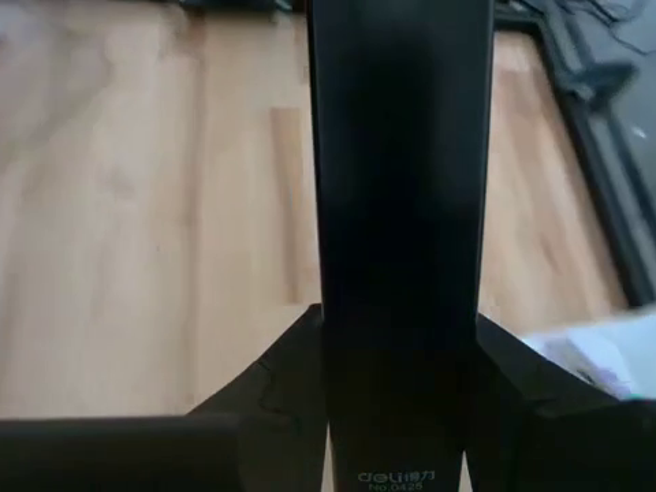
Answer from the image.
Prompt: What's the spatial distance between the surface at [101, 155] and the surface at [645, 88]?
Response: approx. 221.9 centimeters

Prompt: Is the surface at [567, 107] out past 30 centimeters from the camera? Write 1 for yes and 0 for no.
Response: 1

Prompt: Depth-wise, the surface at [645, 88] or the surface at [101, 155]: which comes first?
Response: the surface at [101, 155]

